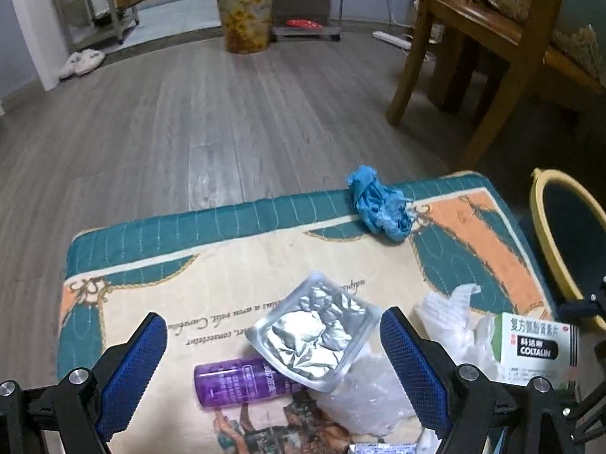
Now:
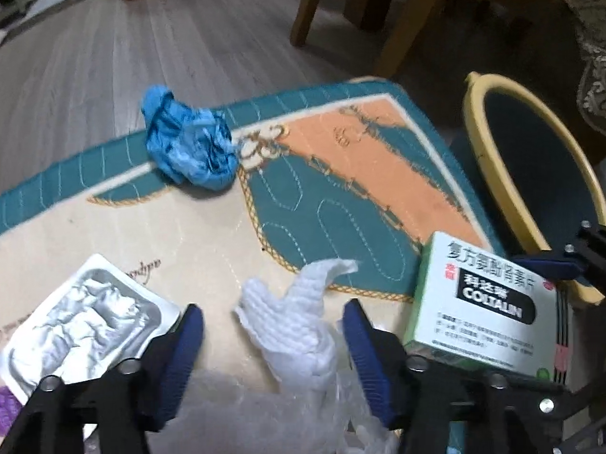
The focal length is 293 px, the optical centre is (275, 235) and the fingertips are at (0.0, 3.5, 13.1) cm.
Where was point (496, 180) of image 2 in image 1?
[547, 247]
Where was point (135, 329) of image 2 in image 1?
[360, 319]
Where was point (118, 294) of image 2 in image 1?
[342, 298]
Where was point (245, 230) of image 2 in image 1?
[413, 267]
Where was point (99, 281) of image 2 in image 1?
[329, 287]
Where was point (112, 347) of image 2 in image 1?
[349, 329]
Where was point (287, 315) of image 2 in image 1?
[454, 309]
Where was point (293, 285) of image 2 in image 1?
[453, 295]
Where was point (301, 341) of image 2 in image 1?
[457, 324]
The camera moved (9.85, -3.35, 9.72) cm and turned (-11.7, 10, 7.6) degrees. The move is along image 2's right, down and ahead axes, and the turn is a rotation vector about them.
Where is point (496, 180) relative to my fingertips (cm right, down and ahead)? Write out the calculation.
Same point in image 1: (547, 247)
Lens distortion: too large to triangulate
Depth ≈ 16.2 cm
Right of the camera ≈ 15.8 cm
Down from the camera ≈ -3.9 cm
Offset = (right, down, depth) - fingertips = (15.8, -3.9, 16.2) - (0.0, 3.5, 13.1) = (15.8, -7.4, 3.1) cm
Is that point where the fingertips would close? no
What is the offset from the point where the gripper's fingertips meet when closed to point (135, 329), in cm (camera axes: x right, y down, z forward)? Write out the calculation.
Same point in image 1: (360, 319)
Lens distortion: too large to triangulate
Depth ≈ 12.5 cm
Right of the camera ≈ -6.8 cm
Down from the camera ≈ 4.6 cm
Offset = (right, down, depth) - fingertips = (-6.8, 4.6, 12.5) - (0.0, 3.5, 13.1) = (-6.8, 1.1, -0.6) cm
Is that point where the fingertips would close? no
